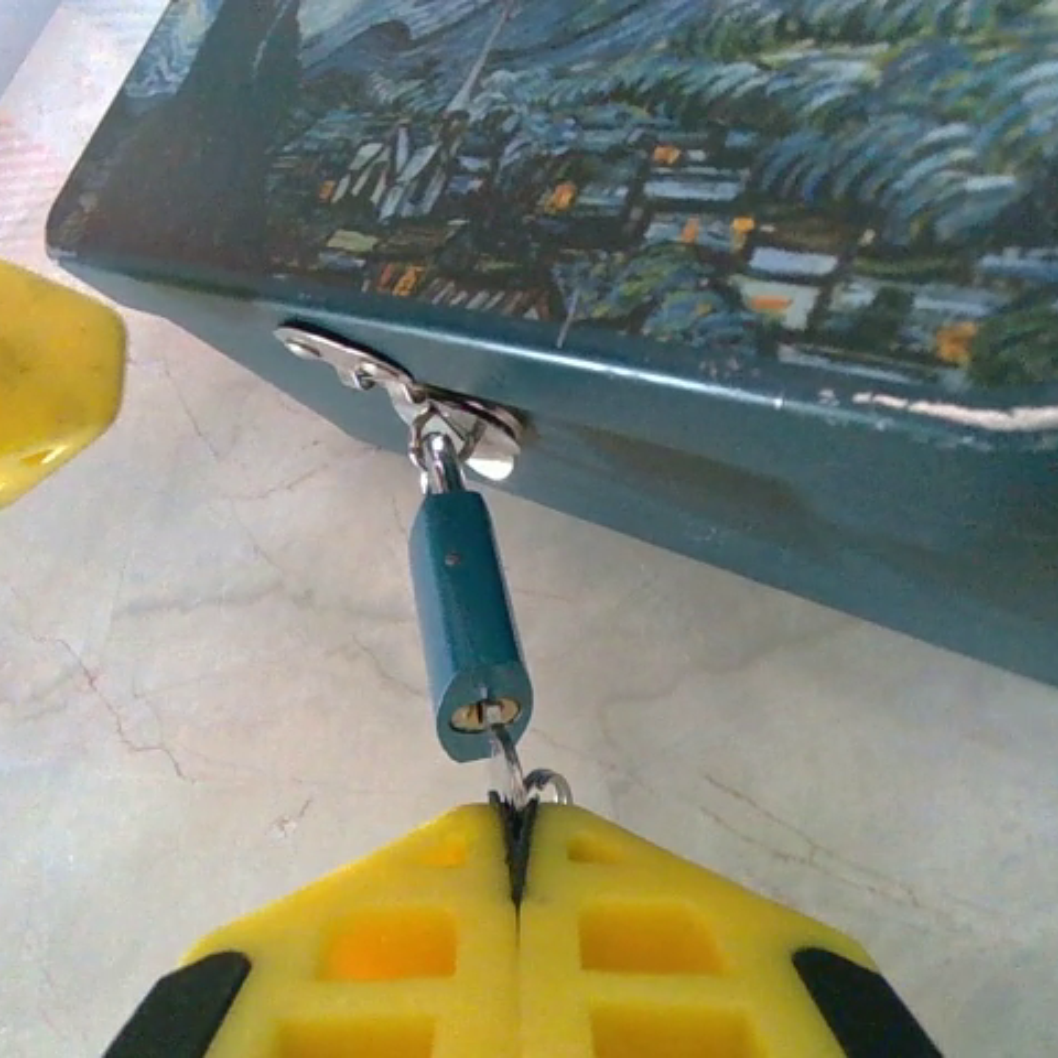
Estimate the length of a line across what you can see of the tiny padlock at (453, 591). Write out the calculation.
Physical size ≈ 1.1 cm
Edge pixels: (414, 598), (503, 583)
Size in the image = √((503 − 414)² + (598 − 583)²) = 90 px
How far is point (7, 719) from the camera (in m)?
0.241
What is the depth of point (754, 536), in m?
0.102
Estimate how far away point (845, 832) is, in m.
0.112
